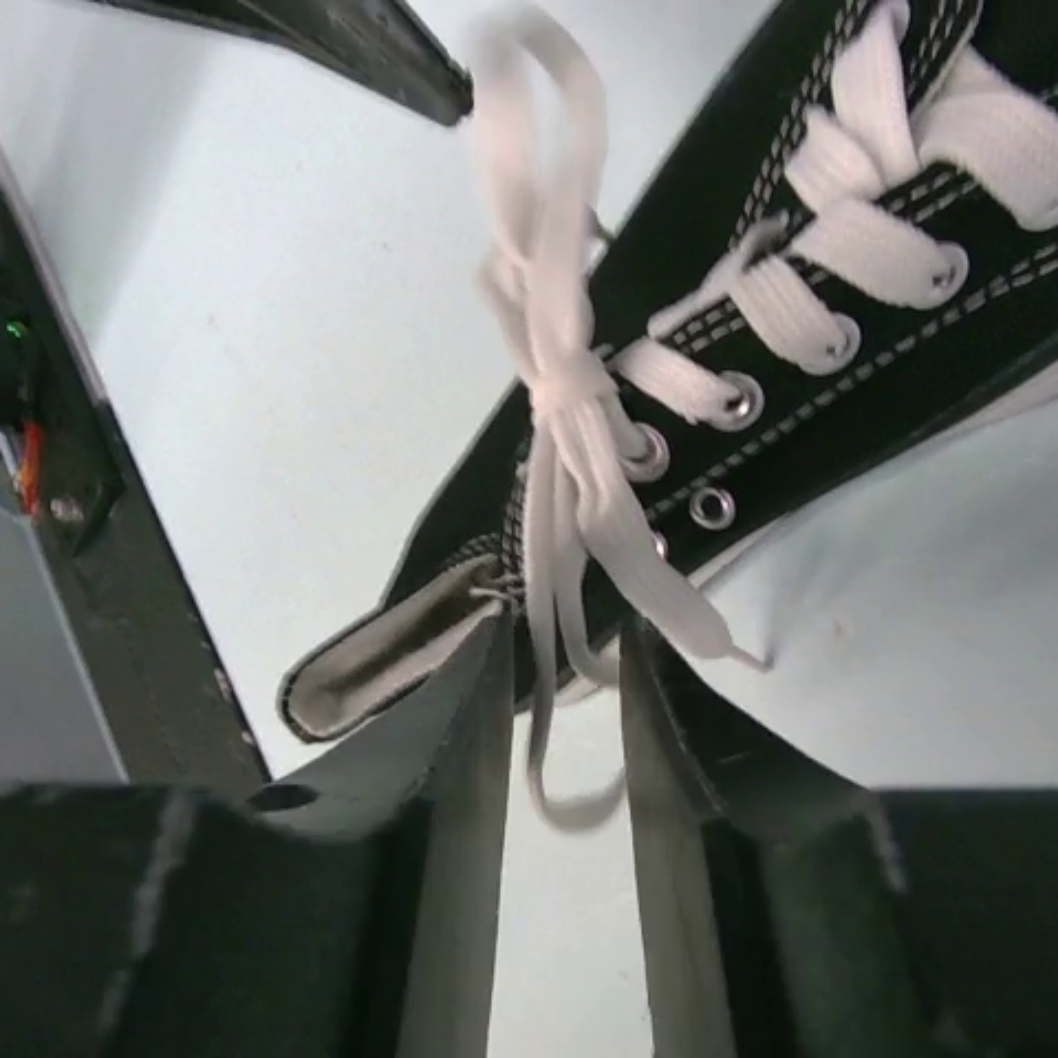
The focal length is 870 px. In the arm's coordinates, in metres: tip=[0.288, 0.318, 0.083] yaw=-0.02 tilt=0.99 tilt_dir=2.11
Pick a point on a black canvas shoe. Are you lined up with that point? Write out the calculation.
Black canvas shoe: at (962, 208)
Where the gripper would land, going straight down: (564, 631)
Offset right in the picture ≈ 0.061 m
Offset up in the picture ≈ 0.063 m
Picture right, in the arm's axes = (cos(yaw), sin(yaw)) = (cos(-0.02), sin(-0.02)) = (1.000, -0.020)
Picture up, in the arm's axes = (-sin(yaw), cos(yaw)) = (0.020, 1.000)
Move = offset right × picture right + offset up × picture up = 0.061 × (1.000, -0.020) + 0.063 × (0.020, 1.000) = (0.062, 0.062) m
Target = tip + move = (0.288, 0.318) + (0.062, 0.062) = (0.350, 0.380) m
Length of the move = √(0.062² + 0.062²) = 0.088 m
Lined up (within 0.02 m)? 0.088 ≥ 0.02, so no
